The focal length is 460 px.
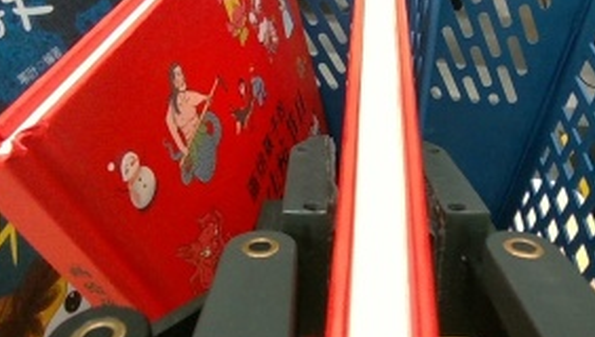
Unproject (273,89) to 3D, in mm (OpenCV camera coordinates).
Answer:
(-10, -33, 187)

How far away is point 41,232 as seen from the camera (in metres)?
0.09

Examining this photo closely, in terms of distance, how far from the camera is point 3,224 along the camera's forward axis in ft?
0.53

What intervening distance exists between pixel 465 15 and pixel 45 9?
187 mm

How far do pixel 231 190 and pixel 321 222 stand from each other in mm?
72

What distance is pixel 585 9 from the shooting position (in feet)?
0.67

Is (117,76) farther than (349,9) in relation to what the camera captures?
No

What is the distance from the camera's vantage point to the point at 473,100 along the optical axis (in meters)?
0.26

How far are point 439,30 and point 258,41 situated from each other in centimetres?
10.8

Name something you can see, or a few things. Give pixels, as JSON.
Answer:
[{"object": "upright red book", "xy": [382, 154]}]

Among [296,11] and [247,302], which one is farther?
[296,11]

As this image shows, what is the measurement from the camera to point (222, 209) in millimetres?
139

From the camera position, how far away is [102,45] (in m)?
0.10

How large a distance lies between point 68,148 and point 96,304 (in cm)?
3.3

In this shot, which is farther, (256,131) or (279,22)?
(279,22)

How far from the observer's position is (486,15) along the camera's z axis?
0.22 metres

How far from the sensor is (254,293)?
6.1cm

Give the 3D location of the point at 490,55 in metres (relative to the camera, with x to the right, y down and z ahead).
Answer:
(0.103, -0.060, 0.234)
